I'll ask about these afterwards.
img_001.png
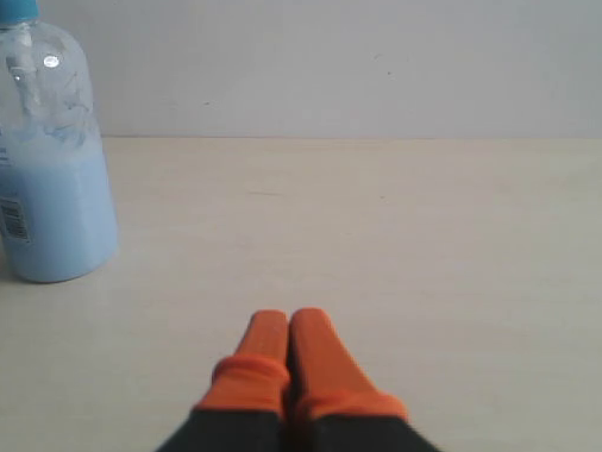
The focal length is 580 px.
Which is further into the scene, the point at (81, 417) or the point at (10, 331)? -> point at (10, 331)
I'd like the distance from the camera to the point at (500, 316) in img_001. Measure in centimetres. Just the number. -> 42.7
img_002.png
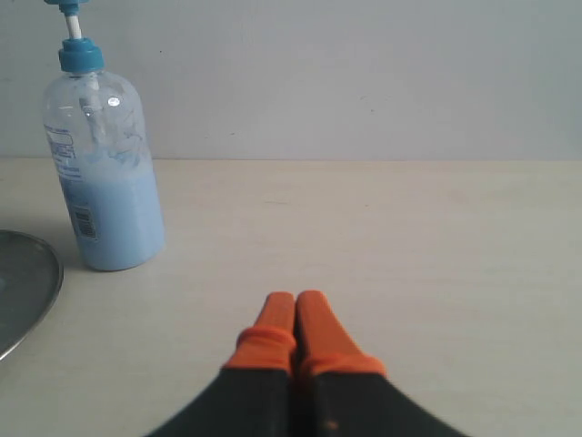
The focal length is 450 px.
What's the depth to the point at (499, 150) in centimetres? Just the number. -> 67.6
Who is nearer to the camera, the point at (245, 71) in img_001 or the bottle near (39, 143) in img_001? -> bottle near (39, 143) in img_001
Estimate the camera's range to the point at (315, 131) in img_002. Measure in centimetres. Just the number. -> 67.1
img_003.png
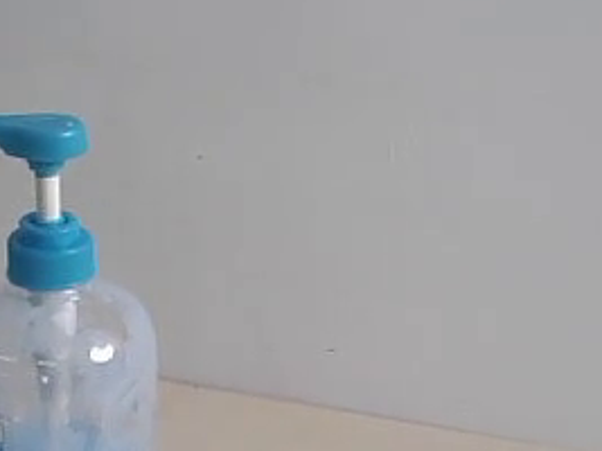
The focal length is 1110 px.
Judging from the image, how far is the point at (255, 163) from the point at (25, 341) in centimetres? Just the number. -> 26.9
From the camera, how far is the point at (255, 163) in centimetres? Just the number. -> 67.1
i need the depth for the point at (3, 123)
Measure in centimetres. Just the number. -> 41.9
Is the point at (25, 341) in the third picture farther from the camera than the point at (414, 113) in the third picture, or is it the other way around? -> point at (414, 113) in the third picture
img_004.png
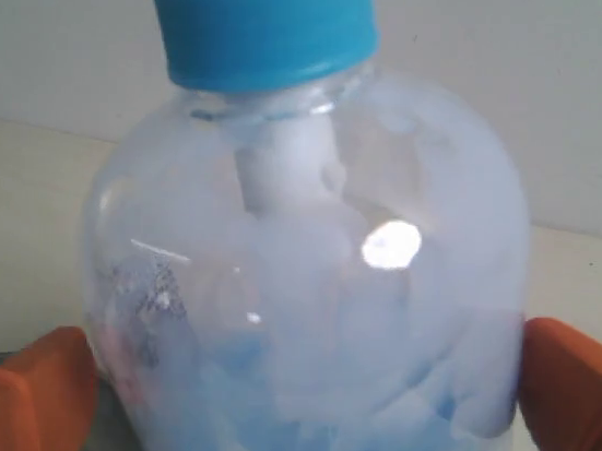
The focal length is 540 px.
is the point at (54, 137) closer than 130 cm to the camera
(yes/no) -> yes
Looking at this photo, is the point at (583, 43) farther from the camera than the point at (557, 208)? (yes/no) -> no
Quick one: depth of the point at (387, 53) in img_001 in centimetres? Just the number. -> 63.3
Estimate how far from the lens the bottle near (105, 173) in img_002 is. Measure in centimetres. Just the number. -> 40.3
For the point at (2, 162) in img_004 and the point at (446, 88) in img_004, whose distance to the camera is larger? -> point at (2, 162) in img_004
